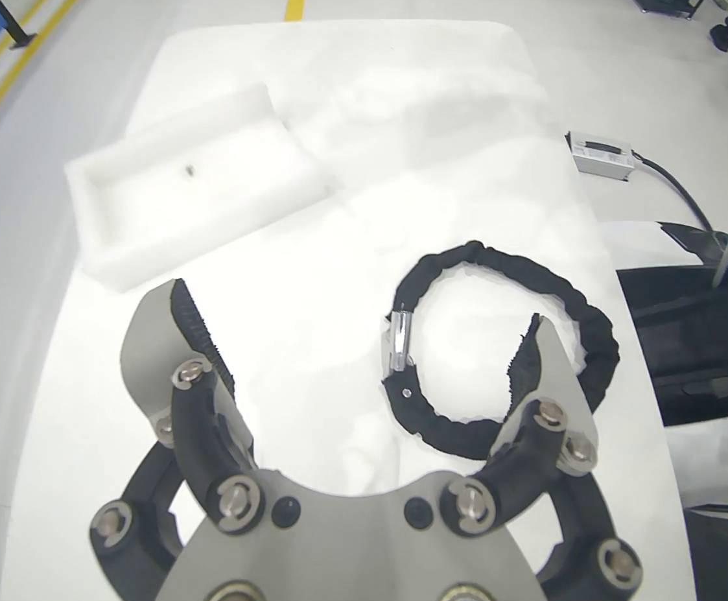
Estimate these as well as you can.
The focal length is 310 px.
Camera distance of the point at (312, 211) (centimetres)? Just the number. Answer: 35.3
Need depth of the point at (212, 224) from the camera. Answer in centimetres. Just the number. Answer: 31.1
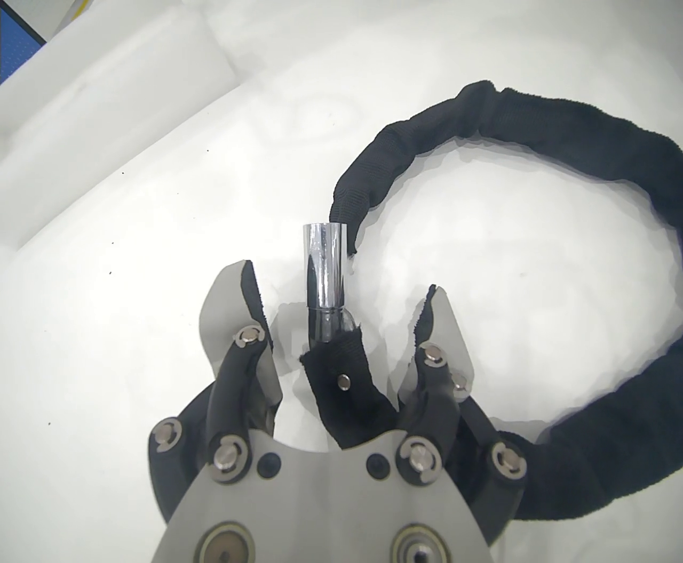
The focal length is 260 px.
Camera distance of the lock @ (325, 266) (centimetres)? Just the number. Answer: 10.6
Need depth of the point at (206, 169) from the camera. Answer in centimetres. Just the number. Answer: 17.9
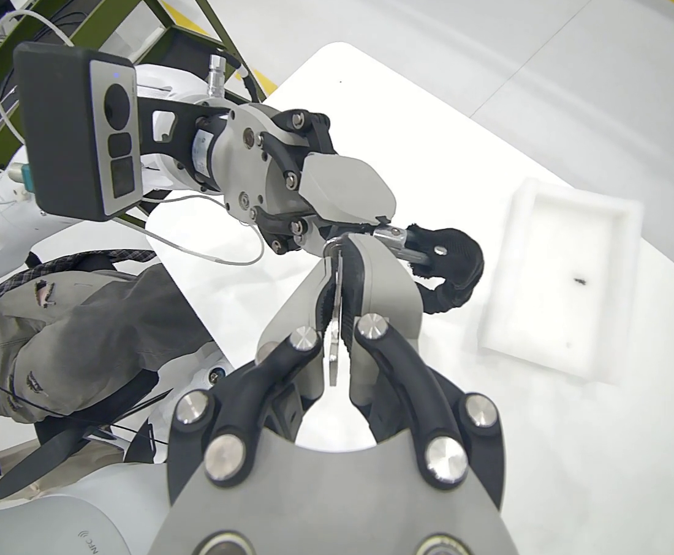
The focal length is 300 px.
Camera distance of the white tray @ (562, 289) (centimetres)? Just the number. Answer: 40.6
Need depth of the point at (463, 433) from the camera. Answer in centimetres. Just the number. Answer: 6.8
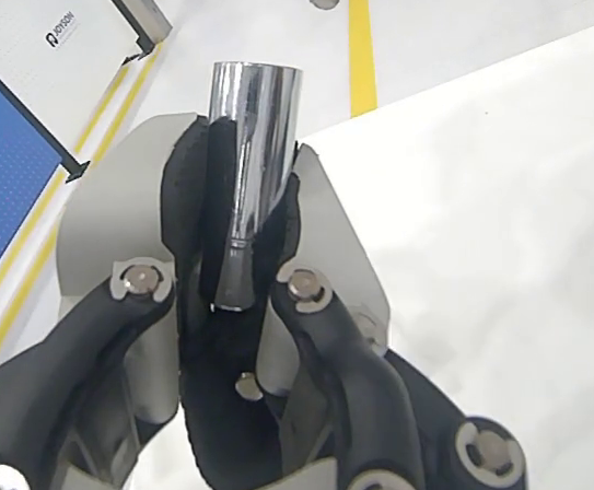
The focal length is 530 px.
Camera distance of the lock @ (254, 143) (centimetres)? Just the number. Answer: 9.9
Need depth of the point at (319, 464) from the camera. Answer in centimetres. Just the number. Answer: 7.5
